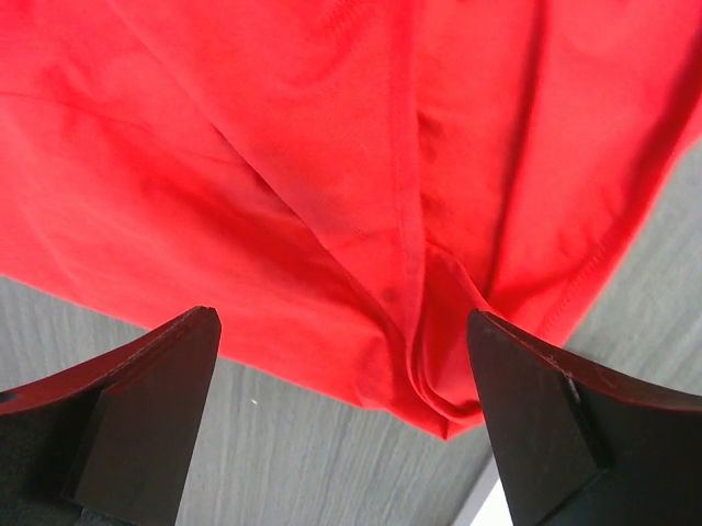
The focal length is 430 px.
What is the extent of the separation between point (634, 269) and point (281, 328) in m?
0.161

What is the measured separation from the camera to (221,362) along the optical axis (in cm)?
24.6

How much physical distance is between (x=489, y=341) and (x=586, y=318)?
0.090 metres

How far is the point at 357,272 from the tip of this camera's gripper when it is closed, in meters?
0.041

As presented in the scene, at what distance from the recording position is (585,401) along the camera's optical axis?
77 mm

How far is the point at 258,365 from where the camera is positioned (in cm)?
23.2

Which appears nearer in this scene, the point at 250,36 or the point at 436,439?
the point at 250,36

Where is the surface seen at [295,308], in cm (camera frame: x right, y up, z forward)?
(-2.6, -2.0, 20.0)

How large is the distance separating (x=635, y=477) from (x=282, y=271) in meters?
0.148

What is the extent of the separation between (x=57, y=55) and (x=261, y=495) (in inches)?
11.08

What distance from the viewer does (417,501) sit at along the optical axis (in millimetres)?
270

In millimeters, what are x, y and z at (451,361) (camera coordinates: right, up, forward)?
(41, -39, 177)

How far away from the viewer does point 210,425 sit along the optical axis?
274 mm

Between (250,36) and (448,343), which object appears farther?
(448,343)

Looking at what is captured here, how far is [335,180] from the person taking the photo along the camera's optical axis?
0.167 metres

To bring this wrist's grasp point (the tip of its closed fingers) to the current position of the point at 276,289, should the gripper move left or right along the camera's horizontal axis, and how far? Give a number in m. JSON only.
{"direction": "left", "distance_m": 0.030}

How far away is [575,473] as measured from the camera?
0.263ft

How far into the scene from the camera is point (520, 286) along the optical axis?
179 millimetres

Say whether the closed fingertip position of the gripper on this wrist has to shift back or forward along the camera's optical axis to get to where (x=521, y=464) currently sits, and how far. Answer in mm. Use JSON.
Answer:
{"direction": "back", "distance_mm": 45}

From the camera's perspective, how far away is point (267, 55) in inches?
5.87

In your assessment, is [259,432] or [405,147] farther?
[259,432]

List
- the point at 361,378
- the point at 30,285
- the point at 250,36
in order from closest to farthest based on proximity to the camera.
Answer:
the point at 250,36 → the point at 361,378 → the point at 30,285

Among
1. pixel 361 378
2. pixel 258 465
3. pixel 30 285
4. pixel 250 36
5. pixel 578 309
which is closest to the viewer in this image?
pixel 250 36

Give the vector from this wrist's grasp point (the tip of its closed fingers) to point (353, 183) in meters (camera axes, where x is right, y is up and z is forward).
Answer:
(0.004, 0.050, 0.019)

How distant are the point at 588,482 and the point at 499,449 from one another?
0.045 m

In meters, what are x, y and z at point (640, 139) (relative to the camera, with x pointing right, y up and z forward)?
(0.102, 0.044, 0.150)

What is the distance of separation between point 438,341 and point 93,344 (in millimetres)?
209
